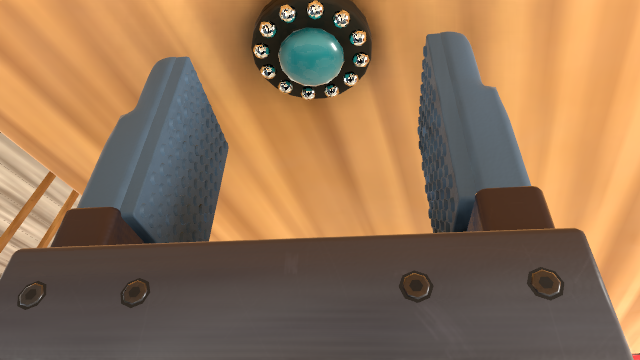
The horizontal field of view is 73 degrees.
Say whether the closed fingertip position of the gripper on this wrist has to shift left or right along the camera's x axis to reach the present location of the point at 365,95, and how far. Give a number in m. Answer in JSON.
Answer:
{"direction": "right", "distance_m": 0.019}

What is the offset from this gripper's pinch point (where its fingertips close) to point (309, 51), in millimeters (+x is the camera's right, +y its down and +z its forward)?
(-1, -16, 6)

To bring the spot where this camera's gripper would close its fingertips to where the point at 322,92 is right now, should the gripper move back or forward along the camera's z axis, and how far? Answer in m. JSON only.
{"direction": "forward", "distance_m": 0.028}

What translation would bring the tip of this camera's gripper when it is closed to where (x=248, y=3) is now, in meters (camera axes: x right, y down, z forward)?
(-0.021, -0.031, 0.008)

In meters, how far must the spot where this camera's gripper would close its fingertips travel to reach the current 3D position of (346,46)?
0.025

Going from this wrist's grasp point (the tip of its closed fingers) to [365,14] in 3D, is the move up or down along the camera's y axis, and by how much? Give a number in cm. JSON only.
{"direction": "up", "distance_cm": 2.9}

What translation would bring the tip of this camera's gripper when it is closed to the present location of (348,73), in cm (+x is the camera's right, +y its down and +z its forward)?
(1.2, -1.2, 2.0)

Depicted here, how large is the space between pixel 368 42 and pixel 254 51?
0.037 m

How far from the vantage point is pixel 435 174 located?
10.4 centimetres

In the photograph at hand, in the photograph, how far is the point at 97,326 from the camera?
6.5 cm

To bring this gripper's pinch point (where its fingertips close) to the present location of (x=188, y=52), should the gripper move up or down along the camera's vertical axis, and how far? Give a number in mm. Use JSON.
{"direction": "up", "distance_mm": 21}

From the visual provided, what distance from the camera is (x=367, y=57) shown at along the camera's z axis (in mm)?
143

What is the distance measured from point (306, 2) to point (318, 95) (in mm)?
37

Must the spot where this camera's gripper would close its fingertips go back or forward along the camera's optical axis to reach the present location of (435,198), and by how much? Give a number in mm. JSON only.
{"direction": "back", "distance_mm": 25}

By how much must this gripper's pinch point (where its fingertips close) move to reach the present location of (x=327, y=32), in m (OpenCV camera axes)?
(0.004, -0.022, 0.008)

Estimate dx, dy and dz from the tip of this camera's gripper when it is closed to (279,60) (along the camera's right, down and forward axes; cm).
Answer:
(-1.2, -1.5, 1.5)

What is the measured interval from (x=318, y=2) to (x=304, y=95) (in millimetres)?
35

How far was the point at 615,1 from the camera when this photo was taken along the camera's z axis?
0.133m

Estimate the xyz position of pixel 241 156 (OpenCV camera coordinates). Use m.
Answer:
(-0.036, -0.011, 0.197)

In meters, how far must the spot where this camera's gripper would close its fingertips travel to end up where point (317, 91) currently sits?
0.029
